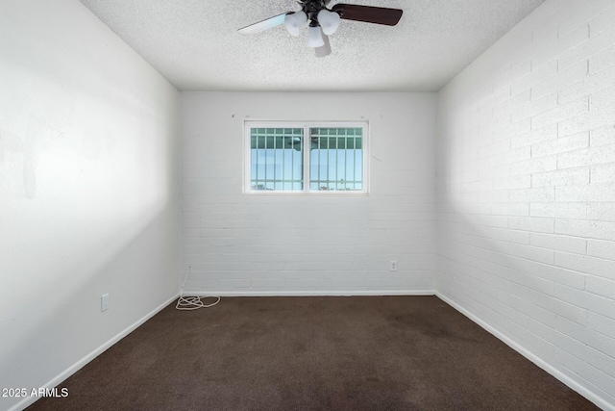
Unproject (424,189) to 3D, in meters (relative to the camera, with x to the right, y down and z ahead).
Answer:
(1.45, -0.20, 3.84)

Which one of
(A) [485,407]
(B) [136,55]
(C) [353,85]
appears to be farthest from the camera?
(C) [353,85]

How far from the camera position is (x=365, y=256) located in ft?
12.5

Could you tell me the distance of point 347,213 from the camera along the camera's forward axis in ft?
12.5

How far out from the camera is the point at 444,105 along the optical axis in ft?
11.9

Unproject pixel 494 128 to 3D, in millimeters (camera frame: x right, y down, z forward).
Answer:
(1620, -666, 2672)

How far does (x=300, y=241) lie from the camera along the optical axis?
380 cm

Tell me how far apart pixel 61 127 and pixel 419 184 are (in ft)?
11.5

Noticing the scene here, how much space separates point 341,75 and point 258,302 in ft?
8.77

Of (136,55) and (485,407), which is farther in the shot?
(136,55)

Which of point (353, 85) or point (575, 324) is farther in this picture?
point (353, 85)

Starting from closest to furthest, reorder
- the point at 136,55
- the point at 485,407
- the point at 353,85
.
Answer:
the point at 485,407
the point at 136,55
the point at 353,85

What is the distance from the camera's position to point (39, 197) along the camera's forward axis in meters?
1.78

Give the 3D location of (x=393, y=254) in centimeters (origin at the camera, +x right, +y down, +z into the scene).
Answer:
(106, 61, 381)

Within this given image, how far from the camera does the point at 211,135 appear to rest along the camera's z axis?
3799mm

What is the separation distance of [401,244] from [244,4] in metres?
2.98

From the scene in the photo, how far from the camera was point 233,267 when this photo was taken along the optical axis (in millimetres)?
3787

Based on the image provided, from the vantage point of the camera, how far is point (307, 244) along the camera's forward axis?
3.80 m

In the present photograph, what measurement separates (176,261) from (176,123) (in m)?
1.63

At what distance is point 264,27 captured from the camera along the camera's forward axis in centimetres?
203

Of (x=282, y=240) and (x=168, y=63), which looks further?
(x=282, y=240)

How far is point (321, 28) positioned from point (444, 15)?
38.5 inches

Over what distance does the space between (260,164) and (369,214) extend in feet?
4.94
